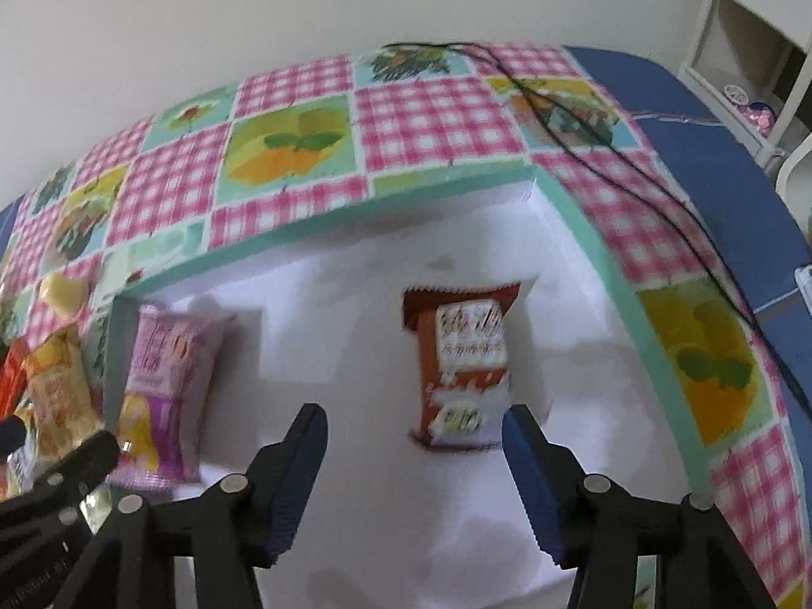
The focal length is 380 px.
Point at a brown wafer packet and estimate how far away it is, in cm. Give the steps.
Location: (463, 359)
Edge pixels: (460, 288), (468, 449)
Apparent span = √((468 - 460)² + (449 - 288)²) = 161 px
Physical span ≈ 7.4 cm
Distance from the camera = focal length × physical span / apparent span = 380 × 7.4 / 161 = 17.5 cm
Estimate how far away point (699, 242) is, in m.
0.22
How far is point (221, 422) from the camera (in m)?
0.18
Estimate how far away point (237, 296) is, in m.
0.21
